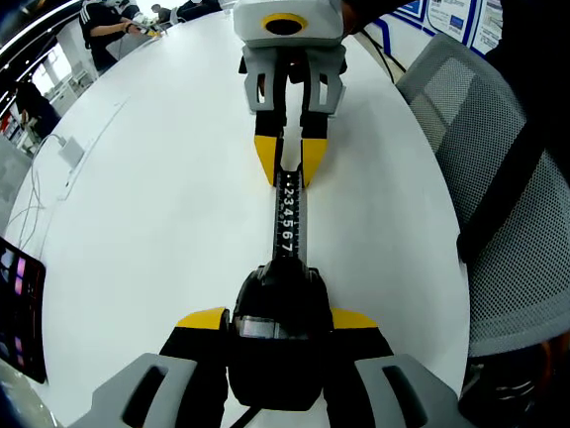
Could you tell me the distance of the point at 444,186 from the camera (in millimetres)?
210

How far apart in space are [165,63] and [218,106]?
1.265 feet

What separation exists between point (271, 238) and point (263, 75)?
146mm

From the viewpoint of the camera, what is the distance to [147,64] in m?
0.44

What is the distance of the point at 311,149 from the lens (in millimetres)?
176

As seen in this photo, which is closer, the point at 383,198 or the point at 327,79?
the point at 327,79

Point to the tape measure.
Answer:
(280, 335)

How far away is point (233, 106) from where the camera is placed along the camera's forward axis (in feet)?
0.90

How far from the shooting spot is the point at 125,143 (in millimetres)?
262

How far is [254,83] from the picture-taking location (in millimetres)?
153

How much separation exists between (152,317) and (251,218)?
143mm

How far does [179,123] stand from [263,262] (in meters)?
0.24

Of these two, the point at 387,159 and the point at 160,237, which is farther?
the point at 387,159

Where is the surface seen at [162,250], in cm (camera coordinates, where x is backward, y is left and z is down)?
(-18.4, 12.4, 3.7)

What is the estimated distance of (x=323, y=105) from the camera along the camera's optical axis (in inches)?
6.18

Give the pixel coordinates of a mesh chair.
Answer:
(526, 261)

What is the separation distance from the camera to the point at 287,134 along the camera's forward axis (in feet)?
0.80

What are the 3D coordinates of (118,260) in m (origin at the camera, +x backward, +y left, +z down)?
(-0.178, 0.191, 0.053)

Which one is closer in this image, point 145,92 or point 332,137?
point 332,137
